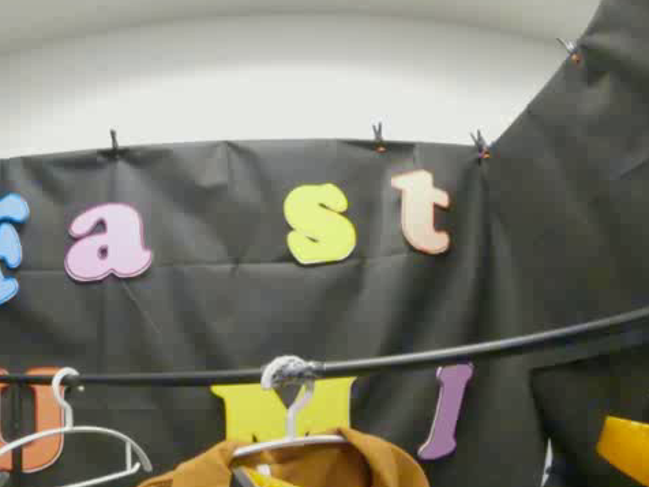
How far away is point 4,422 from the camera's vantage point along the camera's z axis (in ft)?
2.249

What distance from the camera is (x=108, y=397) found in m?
0.784

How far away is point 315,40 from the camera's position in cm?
218.4

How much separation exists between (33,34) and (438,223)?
2505 millimetres

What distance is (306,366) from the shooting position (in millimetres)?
385

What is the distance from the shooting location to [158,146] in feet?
3.605

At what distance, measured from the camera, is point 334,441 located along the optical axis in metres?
0.384

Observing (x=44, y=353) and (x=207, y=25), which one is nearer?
(x=44, y=353)

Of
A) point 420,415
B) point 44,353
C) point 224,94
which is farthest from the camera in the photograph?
point 224,94

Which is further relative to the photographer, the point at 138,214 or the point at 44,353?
the point at 138,214

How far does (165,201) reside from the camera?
1020 mm

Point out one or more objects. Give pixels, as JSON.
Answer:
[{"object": "empty white hanger", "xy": [62, 456]}, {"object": "black rail", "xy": [484, 347]}]

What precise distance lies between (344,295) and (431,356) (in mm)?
662

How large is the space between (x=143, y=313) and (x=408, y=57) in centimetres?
198.7

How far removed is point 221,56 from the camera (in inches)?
82.55

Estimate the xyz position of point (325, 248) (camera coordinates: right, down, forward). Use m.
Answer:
(0.002, 0.014, 1.048)

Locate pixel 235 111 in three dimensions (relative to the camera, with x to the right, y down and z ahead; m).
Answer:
(-0.363, -0.690, 1.907)

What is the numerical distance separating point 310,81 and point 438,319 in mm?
1469
